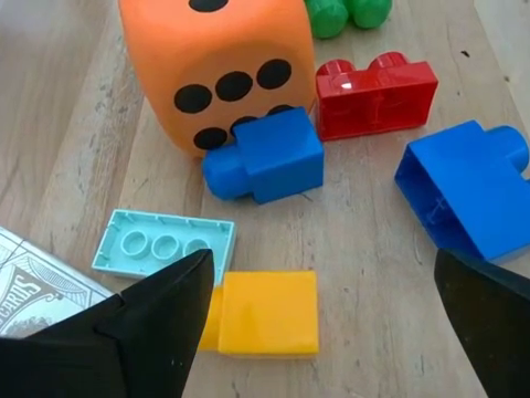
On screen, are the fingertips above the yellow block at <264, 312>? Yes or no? Yes
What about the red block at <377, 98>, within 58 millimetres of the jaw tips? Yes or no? No
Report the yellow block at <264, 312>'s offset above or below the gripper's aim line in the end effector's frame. Down by 33 millimetres
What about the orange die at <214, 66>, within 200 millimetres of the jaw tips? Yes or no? Yes
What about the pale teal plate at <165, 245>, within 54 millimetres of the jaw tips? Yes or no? No
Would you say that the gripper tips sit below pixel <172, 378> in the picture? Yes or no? No
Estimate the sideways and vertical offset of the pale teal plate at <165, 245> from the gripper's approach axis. Left by 72 millimetres, then down by 27 millimetres
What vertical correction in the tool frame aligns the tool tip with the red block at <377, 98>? Up by 40 millimetres
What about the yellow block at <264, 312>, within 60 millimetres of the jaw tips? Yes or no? Yes
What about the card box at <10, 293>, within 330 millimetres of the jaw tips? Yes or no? Yes
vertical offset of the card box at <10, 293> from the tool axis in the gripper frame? Down by 39 millimetres
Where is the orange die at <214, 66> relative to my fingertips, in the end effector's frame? Left by 42 millimetres, then up by 56 millimetres, then forward by 63 millimetres
